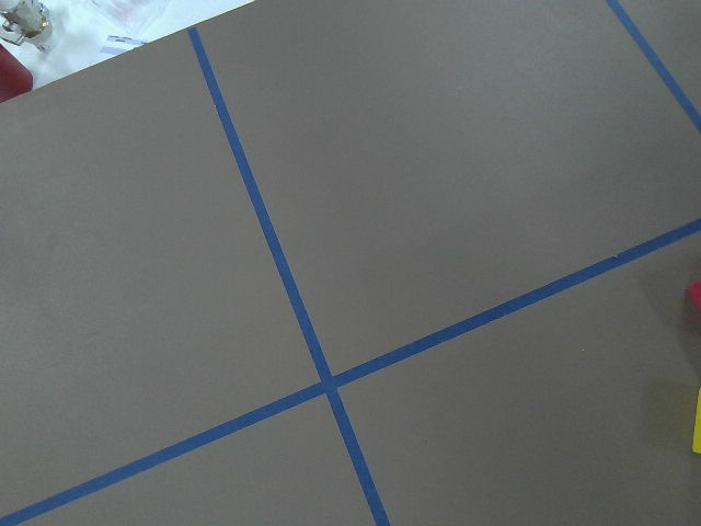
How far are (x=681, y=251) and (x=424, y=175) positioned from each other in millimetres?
231

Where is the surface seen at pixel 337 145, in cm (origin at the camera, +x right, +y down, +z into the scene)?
(-1.2, -11.5, 48.9)

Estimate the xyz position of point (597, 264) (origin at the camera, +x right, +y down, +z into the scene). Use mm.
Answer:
(213, 0, 439)

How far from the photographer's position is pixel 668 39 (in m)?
0.49

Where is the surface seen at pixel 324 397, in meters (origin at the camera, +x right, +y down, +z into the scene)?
(-0.022, 0.111, 0.428)

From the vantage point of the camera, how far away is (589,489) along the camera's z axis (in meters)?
0.39

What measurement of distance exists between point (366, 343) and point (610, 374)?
0.20 m

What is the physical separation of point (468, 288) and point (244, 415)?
220 mm

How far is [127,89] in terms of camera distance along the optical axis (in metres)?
0.53

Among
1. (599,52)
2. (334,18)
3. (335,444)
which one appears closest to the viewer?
(335,444)

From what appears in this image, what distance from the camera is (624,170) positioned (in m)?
0.46

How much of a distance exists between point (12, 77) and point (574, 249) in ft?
2.30

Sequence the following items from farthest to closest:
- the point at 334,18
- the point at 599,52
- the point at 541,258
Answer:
the point at 334,18
the point at 599,52
the point at 541,258

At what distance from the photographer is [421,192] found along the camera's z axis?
0.47 metres

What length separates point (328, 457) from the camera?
1.362 feet

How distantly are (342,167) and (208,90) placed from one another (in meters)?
0.16

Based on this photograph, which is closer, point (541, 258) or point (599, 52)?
point (541, 258)

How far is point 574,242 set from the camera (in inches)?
17.55

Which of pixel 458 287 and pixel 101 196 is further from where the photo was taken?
pixel 101 196

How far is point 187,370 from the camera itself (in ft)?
1.45

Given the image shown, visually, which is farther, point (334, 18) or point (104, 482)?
point (334, 18)

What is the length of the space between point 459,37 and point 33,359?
0.51m

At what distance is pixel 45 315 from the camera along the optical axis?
0.47m
